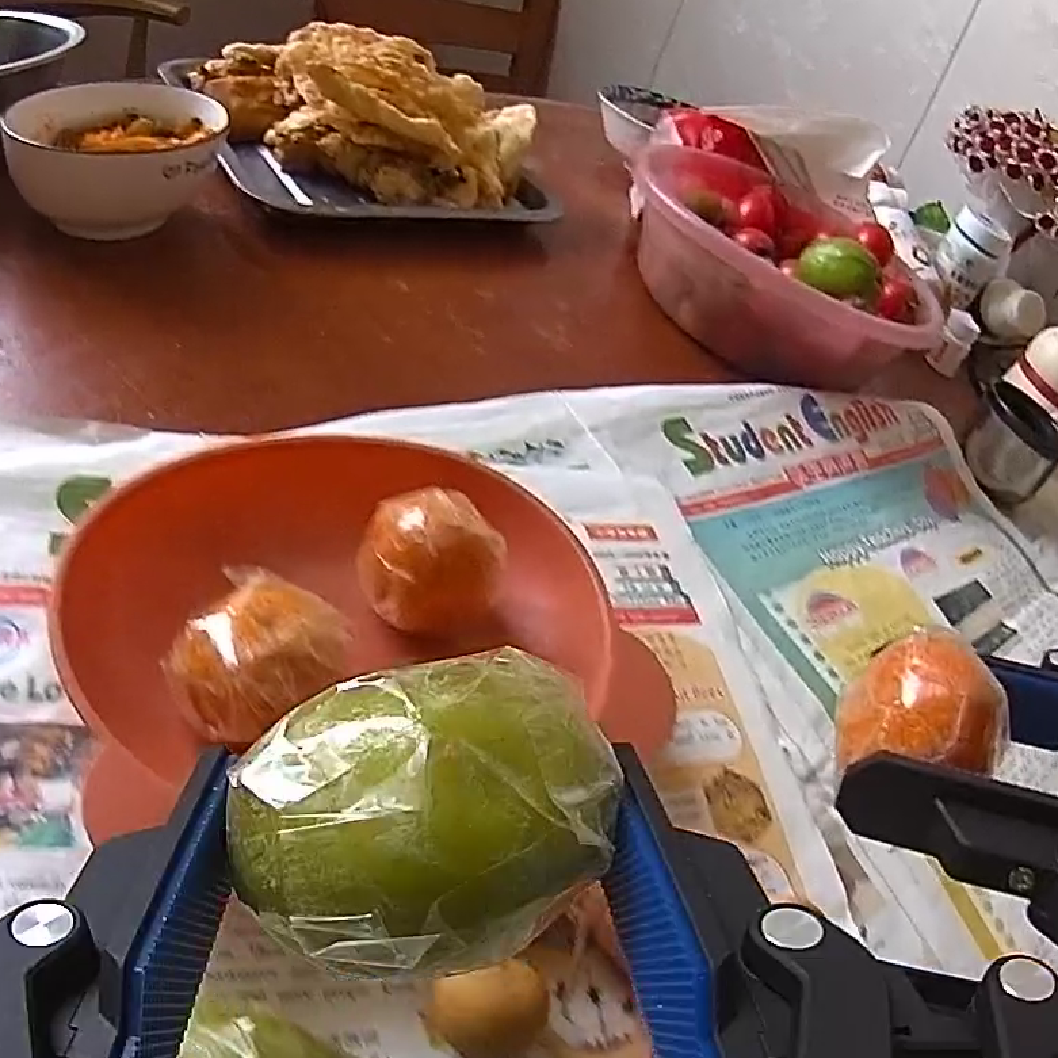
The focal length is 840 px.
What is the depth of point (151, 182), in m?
0.338
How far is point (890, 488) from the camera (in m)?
0.392
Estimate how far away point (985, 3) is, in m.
0.606
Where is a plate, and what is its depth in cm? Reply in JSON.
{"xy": [259, 187], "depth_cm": 40.5}
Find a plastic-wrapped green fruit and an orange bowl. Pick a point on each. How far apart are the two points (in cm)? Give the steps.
Plastic-wrapped green fruit: at (416, 817), depth ~ 9.3 cm
Orange bowl: at (289, 505), depth ~ 26.0 cm
Difference in the image plane ~ 6.2 cm
Depth difference = 26.0 - 9.3 = 16.7 cm
Total distance = sqrt(difference in the image plane**2 + depth difference**2) = sqrt(6.2**2 + 16.7**2) = 17.8 cm
